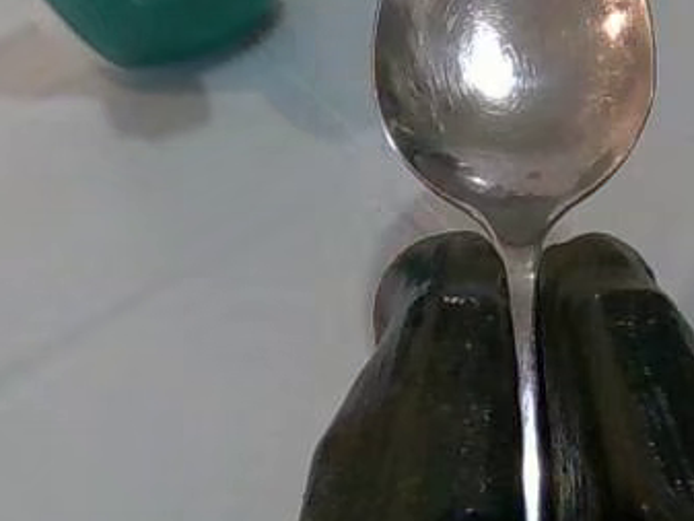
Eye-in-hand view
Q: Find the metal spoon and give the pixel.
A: (513, 42)
